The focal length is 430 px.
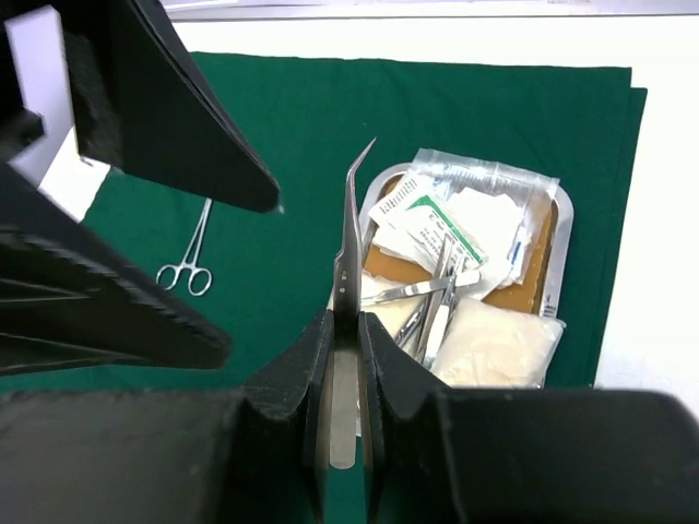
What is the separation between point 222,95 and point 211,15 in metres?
0.186

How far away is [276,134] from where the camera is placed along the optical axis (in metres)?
0.513

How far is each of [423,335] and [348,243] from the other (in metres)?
0.240

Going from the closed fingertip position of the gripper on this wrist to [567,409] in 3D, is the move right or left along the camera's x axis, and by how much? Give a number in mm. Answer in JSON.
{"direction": "right", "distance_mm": 20}

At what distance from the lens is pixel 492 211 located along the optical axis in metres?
0.372

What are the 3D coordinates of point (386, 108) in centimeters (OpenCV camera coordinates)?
(4.3, -16.9, 47.7)

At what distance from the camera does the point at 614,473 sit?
30 millimetres

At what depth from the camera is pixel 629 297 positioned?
341mm

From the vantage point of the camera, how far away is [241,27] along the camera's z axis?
614 millimetres

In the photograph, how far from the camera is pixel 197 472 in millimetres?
30

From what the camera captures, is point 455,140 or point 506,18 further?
point 506,18

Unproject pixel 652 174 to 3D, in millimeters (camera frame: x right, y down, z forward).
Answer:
(265, -75, 370)

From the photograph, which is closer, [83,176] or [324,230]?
[324,230]

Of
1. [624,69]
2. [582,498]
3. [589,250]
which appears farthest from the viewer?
[624,69]

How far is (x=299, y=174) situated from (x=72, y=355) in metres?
0.395

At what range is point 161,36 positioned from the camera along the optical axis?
0.438ft

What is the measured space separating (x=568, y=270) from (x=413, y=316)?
0.444 feet

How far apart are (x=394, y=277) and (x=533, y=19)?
1.090ft

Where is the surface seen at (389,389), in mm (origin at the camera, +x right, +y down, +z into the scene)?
(8, 24, 79)

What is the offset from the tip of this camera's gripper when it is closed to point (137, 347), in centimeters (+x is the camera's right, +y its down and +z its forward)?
(-4.9, 0.3, -4.3)

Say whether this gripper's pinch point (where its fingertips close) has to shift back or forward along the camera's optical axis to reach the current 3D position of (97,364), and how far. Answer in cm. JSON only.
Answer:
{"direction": "back", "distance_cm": 4.0}

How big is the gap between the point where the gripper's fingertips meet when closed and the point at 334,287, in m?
0.011

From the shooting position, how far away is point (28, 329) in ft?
0.333

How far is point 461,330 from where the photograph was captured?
0.342 meters

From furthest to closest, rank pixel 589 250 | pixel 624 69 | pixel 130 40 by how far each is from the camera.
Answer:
pixel 624 69
pixel 589 250
pixel 130 40

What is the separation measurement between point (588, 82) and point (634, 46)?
61 millimetres

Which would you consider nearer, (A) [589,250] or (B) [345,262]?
(B) [345,262]
